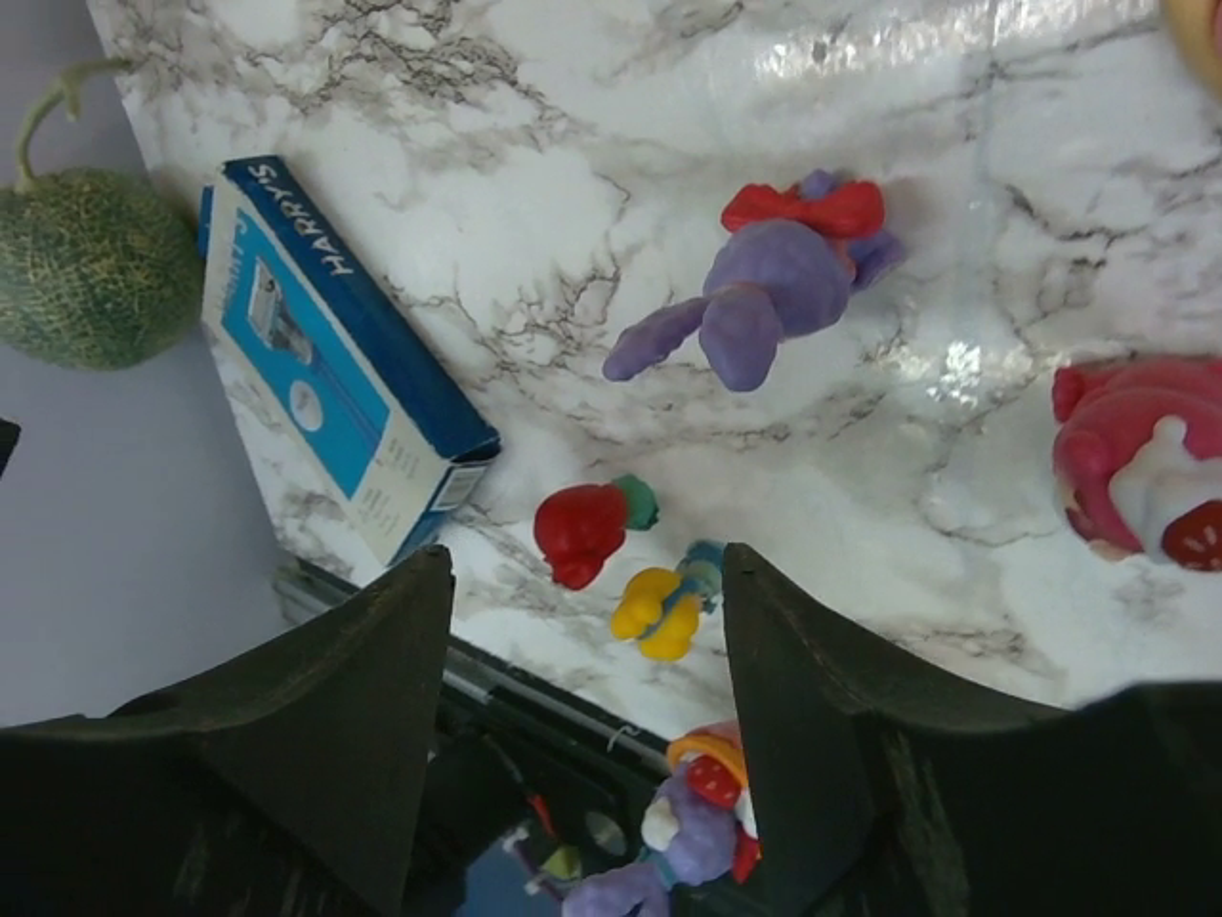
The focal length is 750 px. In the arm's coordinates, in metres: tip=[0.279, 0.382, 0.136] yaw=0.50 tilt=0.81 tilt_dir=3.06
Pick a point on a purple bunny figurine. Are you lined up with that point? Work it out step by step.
Purple bunny figurine: at (690, 835)
Where the gripper would land if it went straight down: (851, 394)
Error right in the picture: about -0.010 m
Error up in the picture: about -0.145 m
Picture right, in the arm's axes = (cos(yaw), sin(yaw)) = (cos(0.50), sin(0.50)) = (0.878, 0.479)
Picture up, in the arm's axes = (-sin(yaw), cos(yaw)) = (-0.479, 0.878)
Move = error right * picture right + error up * picture up = -0.010 * (0.878, 0.479) + (-0.145) * (-0.479, 0.878) = (0.061, -0.132) m
New position = tip + move = (0.279, 0.382) + (0.061, -0.132) = (0.340, 0.250) m
Length of the move = sqrt(0.061^2 + (-0.132)^2) = 0.145 m
Lined up (within 0.02 m)? 0.145 >= 0.02, so no
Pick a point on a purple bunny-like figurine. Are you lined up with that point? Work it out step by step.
Purple bunny-like figurine: at (804, 247)
Where the gripper would land if it went straight down: (851, 394)
Error right in the picture: about 0.002 m
Error up in the picture: about 0.050 m
Picture right, in the arm's axes = (cos(yaw), sin(yaw)) = (cos(0.50), sin(0.50)) = (0.878, 0.479)
Picture up, in the arm's axes = (-sin(yaw), cos(yaw)) = (-0.479, 0.878)
Move = error right * picture right + error up * picture up = 0.002 * (0.878, 0.479) + 0.050 * (-0.479, 0.878) = (-0.022, 0.045) m
New position = tip + move = (0.279, 0.382) + (-0.022, 0.045) = (0.257, 0.427) m
Length of the move = sqrt((-0.022)^2 + 0.045^2) = 0.050 m
Lined up (within 0.02 m)? 0.050 >= 0.02, so no
